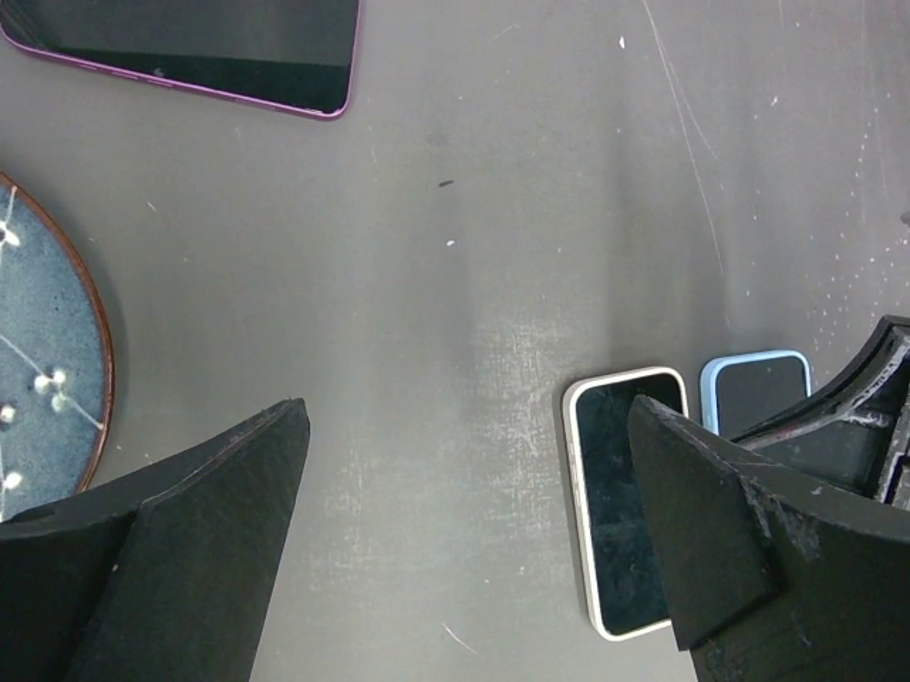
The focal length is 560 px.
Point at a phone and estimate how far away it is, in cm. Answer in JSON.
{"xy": [279, 56], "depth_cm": 26.6}
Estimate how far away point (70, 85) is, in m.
0.247
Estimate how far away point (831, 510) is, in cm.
7.5
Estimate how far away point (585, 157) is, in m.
0.317
